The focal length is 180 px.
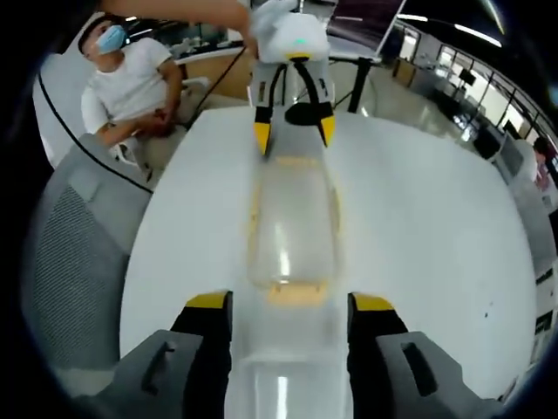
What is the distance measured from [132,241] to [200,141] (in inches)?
8.78

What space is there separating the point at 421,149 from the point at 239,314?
0.490m

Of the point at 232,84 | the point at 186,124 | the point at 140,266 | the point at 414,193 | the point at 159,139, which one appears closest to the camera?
the point at 140,266

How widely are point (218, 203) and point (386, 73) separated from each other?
18.455 ft

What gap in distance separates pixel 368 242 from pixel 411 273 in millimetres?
78

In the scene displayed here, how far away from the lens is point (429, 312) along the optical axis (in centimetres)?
16.2

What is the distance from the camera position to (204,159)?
0.287 meters

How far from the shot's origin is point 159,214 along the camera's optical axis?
228mm

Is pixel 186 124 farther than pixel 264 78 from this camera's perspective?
Yes

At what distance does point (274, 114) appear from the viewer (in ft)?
1.203

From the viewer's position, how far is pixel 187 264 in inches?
7.60

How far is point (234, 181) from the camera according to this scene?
0.261 metres

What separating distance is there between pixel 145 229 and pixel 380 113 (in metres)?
2.587

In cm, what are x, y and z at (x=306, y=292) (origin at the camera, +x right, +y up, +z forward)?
(2.1, -8.6, 18.3)

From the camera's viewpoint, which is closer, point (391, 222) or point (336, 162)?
point (391, 222)

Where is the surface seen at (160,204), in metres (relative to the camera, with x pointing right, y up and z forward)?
(-0.193, 0.012, 0.236)

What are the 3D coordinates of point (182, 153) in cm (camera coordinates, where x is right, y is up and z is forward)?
(-19.7, 11.2, 29.8)

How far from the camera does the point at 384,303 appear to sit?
82 mm

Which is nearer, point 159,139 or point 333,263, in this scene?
point 333,263

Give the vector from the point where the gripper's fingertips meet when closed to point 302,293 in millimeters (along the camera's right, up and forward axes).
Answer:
(5, -31, 55)

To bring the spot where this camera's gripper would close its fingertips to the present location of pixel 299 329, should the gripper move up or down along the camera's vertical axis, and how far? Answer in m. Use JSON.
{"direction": "down", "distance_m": 0.065}

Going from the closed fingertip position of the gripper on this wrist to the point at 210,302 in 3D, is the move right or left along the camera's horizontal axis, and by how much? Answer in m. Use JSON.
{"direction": "left", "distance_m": 0.054}

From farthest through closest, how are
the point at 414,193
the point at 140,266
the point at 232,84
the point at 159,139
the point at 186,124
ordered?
1. the point at 232,84
2. the point at 186,124
3. the point at 159,139
4. the point at 414,193
5. the point at 140,266

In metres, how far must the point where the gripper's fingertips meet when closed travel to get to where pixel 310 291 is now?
0.065

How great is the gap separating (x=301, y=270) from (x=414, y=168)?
30.4 centimetres

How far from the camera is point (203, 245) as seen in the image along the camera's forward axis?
207 millimetres

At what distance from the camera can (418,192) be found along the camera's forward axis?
0.267 m
